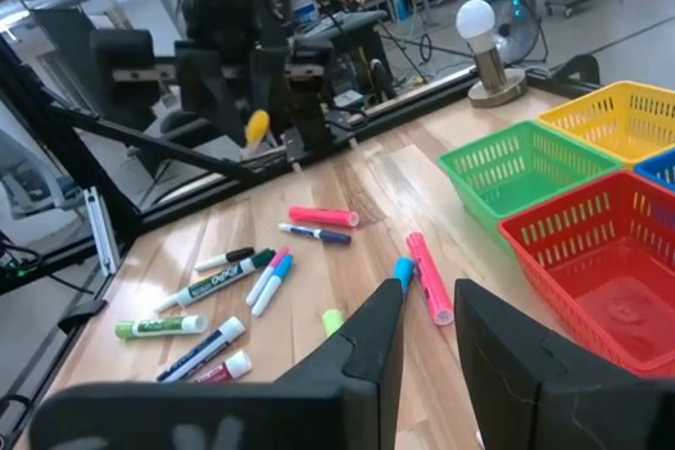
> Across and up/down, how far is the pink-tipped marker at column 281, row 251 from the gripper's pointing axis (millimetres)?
left: 137 / down: 151
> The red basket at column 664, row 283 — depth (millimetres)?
290
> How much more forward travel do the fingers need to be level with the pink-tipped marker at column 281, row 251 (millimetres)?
352
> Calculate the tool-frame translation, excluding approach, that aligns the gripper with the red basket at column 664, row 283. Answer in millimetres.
right: 183 / down: 87
